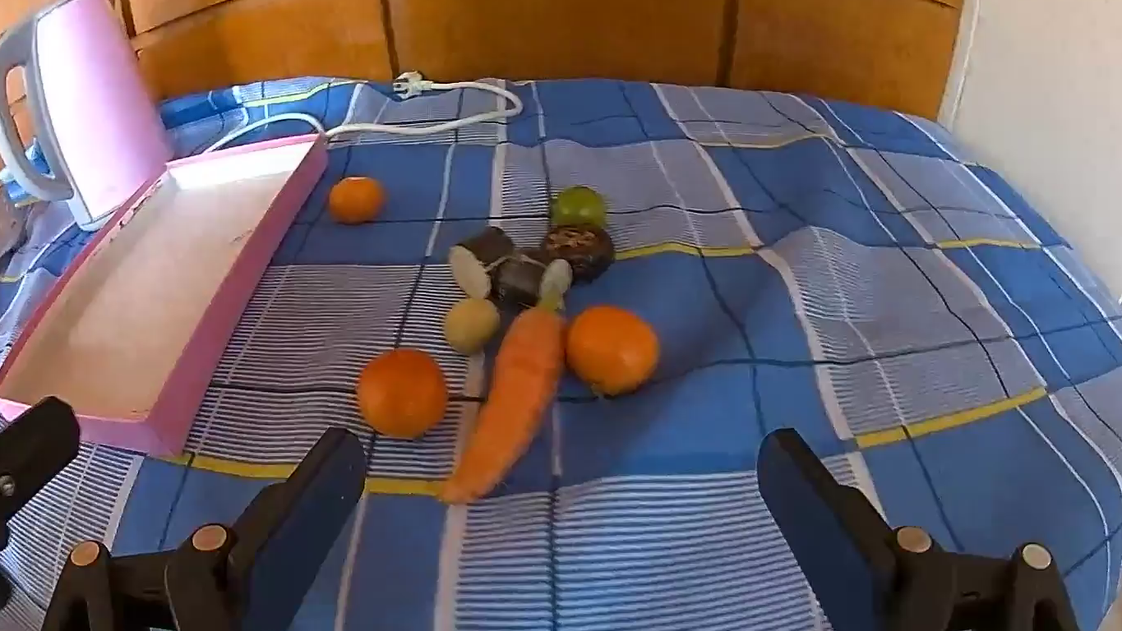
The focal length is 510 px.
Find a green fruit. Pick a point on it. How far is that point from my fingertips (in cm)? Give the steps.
Where the fingertips would meet: pixel (563, 422), depth ≈ 12.9 cm
Green fruit: pixel (577, 205), depth ≈ 30.8 cm
Forward = object depth - fingertip depth = 30.8 - 12.9 = 17.9 cm
Right of the fingertips ≈ 1.0 cm
Down from the fingertips ≈ -8.4 cm
Straight-line distance = sqrt(forward^2 + right^2 + down^2) = sqrt(17.9^2 + 1.0^2 + (-8.4)^2) = 19.8 cm
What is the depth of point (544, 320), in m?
0.227
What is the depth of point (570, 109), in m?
0.466
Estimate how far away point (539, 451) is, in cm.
19.6
